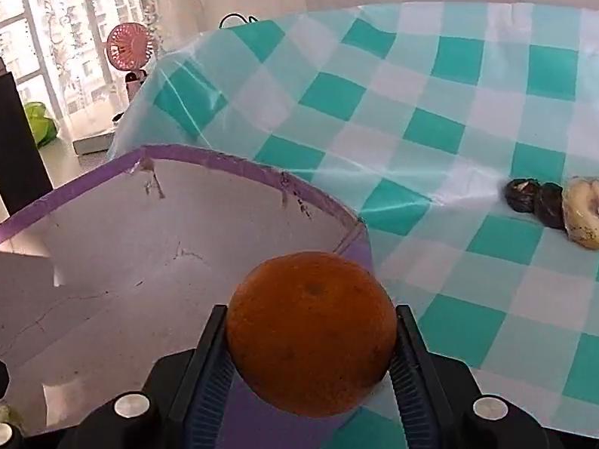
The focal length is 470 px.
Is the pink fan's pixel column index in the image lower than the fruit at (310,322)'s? yes
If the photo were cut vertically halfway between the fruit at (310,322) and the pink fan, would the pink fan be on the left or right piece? left
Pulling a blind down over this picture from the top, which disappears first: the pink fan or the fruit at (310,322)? the pink fan
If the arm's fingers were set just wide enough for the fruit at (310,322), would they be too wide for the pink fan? no
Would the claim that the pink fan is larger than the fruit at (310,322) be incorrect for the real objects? no
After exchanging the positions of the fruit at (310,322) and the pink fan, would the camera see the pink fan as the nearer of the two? yes
